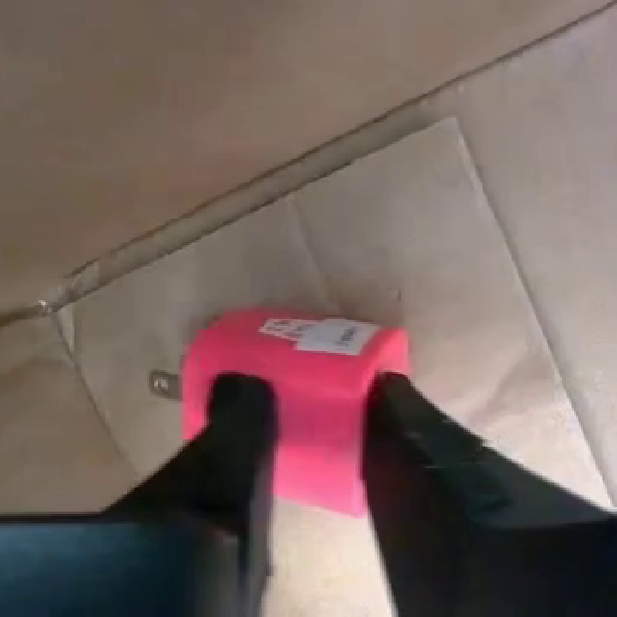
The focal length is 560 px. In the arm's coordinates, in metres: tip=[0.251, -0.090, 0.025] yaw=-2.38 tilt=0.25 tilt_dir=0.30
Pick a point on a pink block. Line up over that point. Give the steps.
Pink block: pixel (309, 398)
Going straight down, the gripper lands at: (326, 403)
Offset right in the image ≈ -0.003 m
Offset up in the image ≈ 0.003 m
Image right, in the arm's axes = (cos(yaw), sin(yaw)) = (cos(-2.38), sin(-2.38)) = (-0.724, -0.690)
Image up, in the arm's axes = (-sin(yaw), cos(yaw)) = (0.690, -0.724)
Move = offset right · image right + offset up · image up = -0.003 · (-0.724, -0.690) + 0.003 · (0.690, -0.724) = (0.004, 0.000) m
Target = tip + move = (0.251, -0.090) + (0.004, 0.000) = (0.255, -0.090) m
Distance to move = √(0.004² + 0.000²) = 0.004 m
Already lined up (within 0.02 m)? 0.004 < 0.02, so yes
